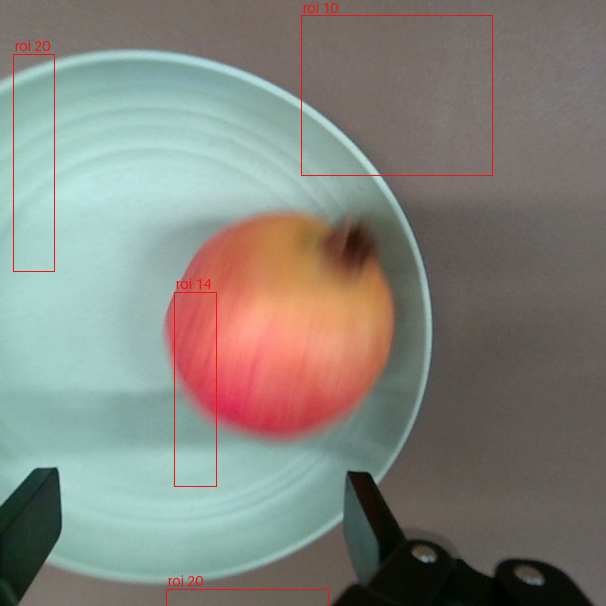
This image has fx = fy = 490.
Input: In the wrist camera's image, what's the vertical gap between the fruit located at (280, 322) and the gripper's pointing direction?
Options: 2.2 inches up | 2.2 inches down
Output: 2.2 inches up
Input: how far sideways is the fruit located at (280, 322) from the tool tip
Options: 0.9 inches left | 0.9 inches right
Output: 0.9 inches right
